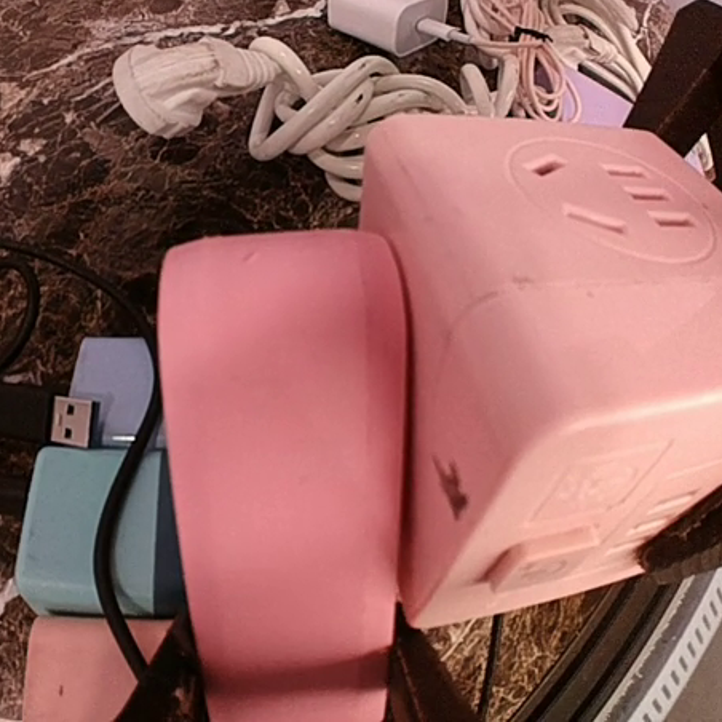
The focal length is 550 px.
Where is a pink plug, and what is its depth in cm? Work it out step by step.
Location: (281, 467)
Endpoints: (171, 476), (401, 476)
Apparent size = 401 - 171 = 230 px
Actual size ≈ 2.8 cm
Distance from the camera = focal length * actual size / apparent size = 550 * 2.8 / 230 = 6.7 cm
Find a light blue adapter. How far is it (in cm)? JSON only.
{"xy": [64, 526], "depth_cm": 11.2}
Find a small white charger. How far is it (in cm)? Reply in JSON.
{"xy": [384, 11], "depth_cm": 21.3}
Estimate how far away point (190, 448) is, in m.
0.06
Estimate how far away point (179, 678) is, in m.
0.07
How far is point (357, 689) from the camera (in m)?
0.07
